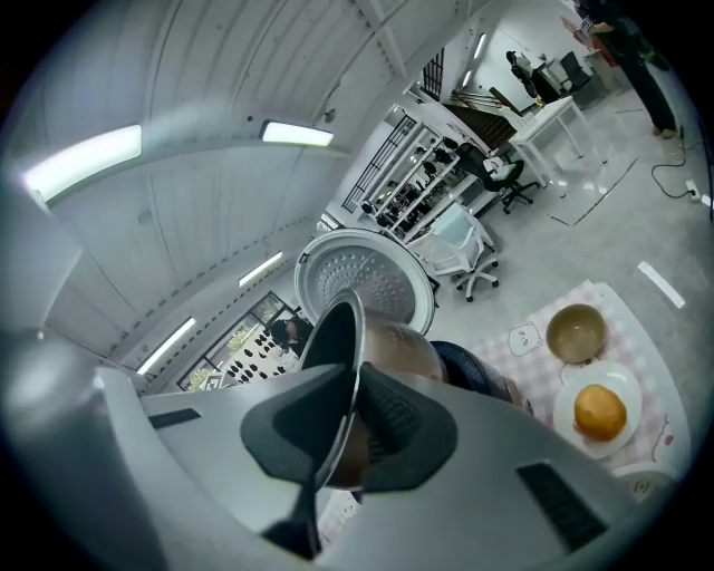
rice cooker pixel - (474, 371)
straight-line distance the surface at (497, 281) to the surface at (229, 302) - 504 cm
